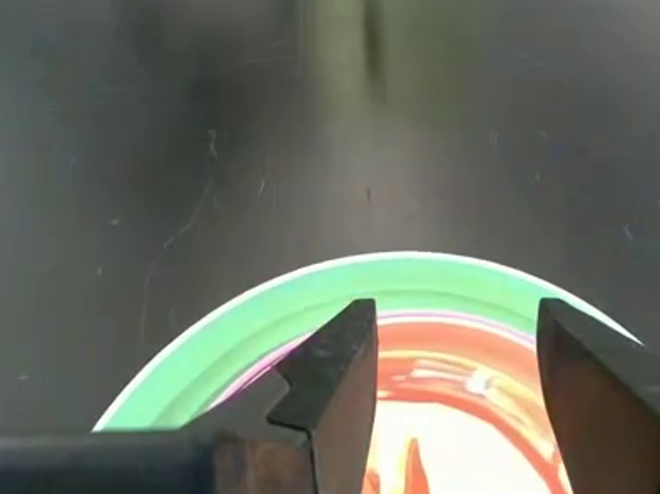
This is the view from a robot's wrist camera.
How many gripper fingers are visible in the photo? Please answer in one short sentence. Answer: Two gripper fingers are visible.
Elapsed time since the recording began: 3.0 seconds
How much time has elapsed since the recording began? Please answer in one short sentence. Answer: The elapsed time is 3.0 seconds.
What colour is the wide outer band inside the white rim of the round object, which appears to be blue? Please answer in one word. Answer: Green
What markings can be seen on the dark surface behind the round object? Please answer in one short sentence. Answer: The dark surface bears scattered thin, pale scratches or fibres.
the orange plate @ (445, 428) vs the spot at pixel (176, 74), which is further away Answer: the spot at pixel (176, 74)
